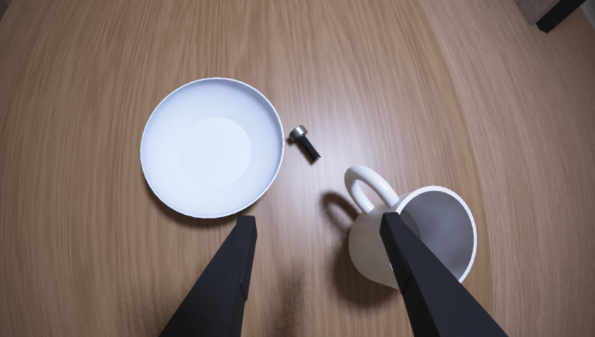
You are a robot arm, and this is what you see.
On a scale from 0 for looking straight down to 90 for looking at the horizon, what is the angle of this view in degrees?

16

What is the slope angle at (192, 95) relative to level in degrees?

49

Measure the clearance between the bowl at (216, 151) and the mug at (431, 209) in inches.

1.8

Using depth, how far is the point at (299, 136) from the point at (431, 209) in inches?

4.9

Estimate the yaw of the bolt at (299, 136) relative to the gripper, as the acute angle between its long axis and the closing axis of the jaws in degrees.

54

